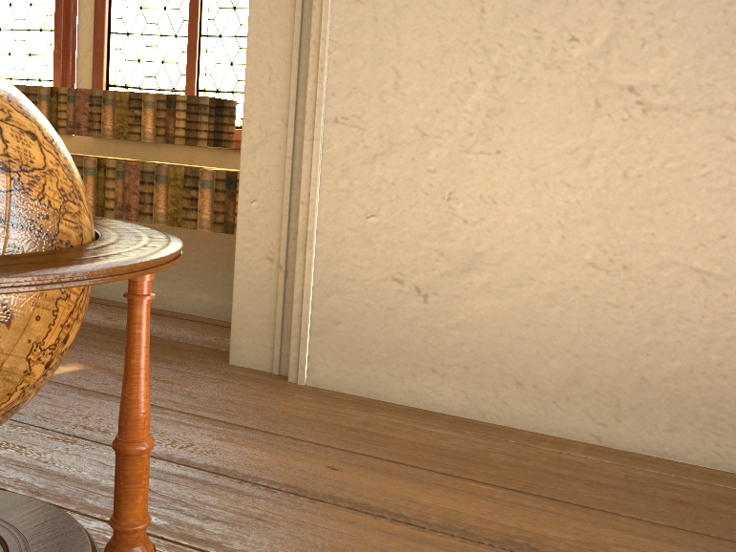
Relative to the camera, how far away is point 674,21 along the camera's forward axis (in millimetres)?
3424

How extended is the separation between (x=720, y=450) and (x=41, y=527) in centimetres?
269

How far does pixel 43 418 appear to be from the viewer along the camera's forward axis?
3.58 meters

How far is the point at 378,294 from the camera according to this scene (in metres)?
4.12

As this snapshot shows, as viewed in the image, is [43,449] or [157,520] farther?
[43,449]

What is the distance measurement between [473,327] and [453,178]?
2.29ft

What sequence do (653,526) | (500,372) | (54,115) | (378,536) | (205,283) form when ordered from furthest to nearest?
(205,283) > (54,115) > (500,372) > (653,526) > (378,536)

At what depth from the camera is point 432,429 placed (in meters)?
3.79

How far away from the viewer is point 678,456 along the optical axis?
11.8 ft

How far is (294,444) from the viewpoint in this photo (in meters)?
3.48

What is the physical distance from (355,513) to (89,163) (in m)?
3.26

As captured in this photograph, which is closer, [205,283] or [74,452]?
[74,452]

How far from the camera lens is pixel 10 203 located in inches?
60.6

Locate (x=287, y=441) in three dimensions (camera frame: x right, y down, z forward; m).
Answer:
(-0.33, 0.68, 3.51)

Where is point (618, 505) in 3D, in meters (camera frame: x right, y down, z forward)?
(0.92, 0.84, 3.08)

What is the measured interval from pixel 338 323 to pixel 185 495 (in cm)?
148

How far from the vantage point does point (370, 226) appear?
4.10 metres

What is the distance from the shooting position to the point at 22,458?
314 centimetres

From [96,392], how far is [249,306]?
0.92 metres

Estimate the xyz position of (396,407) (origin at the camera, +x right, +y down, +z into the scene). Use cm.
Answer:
(14, 63, 408)

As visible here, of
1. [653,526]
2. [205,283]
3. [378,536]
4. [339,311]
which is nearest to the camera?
[378,536]

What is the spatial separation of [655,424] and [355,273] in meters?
1.56

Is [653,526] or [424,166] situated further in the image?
[424,166]
